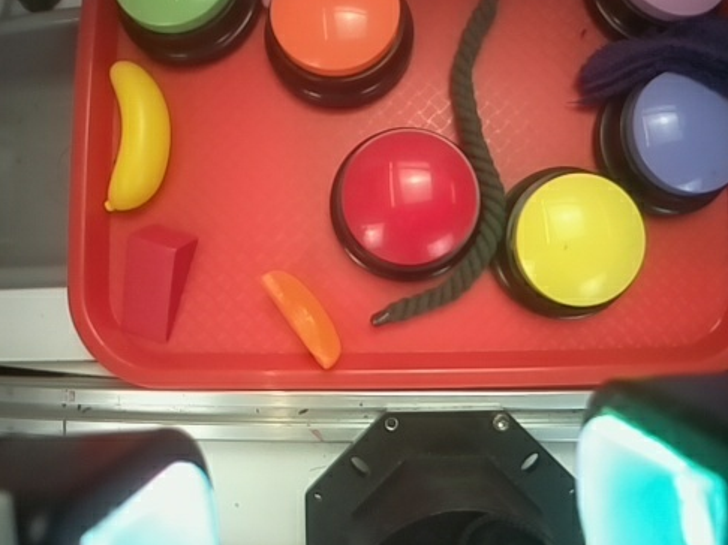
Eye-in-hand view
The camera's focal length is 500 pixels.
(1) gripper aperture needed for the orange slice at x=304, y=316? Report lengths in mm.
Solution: Probably around 20 millimetres.
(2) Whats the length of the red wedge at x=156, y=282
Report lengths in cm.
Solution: Roughly 6.4 centimetres at its longest.
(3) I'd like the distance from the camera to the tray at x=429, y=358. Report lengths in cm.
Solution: Roughly 28.6 centimetres from the viewpoint.
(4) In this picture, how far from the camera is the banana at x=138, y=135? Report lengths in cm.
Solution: Looks like 27.1 centimetres.
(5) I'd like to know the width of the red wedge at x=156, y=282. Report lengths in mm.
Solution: About 34 millimetres.
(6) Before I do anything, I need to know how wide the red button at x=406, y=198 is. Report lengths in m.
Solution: About 0.078 metres.
